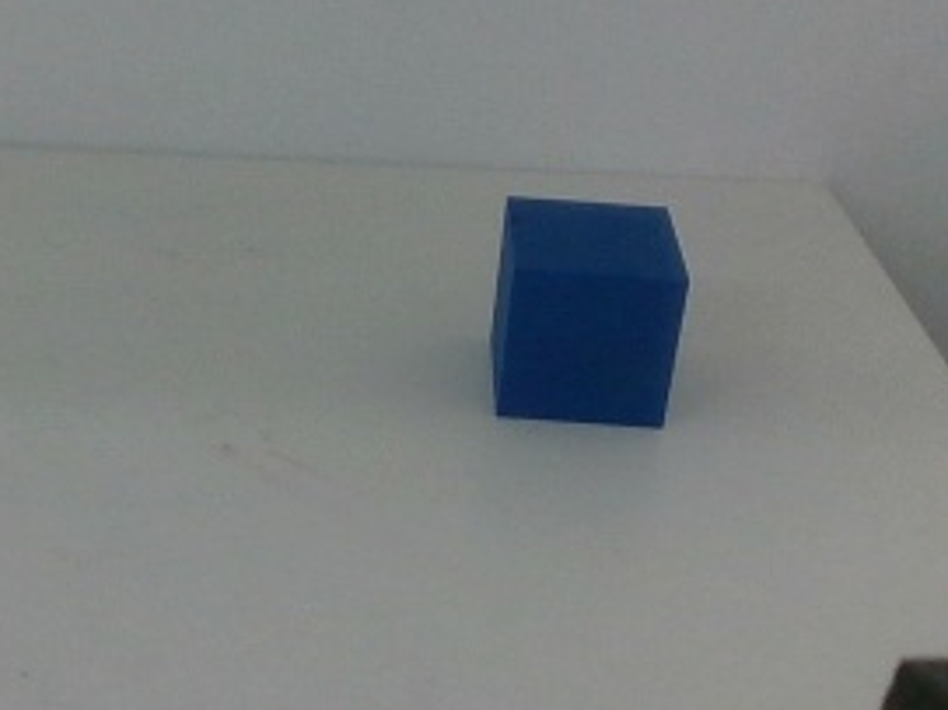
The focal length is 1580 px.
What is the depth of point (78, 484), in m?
0.433
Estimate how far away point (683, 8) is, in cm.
61.7
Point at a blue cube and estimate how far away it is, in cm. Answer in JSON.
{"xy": [592, 281], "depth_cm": 44.7}
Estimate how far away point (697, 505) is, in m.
0.436
